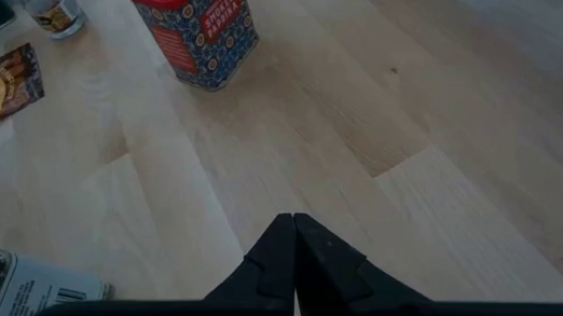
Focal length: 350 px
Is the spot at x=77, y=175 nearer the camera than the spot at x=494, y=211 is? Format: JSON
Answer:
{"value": false}
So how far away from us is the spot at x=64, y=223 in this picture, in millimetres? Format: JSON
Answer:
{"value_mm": 228}
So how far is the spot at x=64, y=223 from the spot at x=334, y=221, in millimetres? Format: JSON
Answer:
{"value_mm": 181}
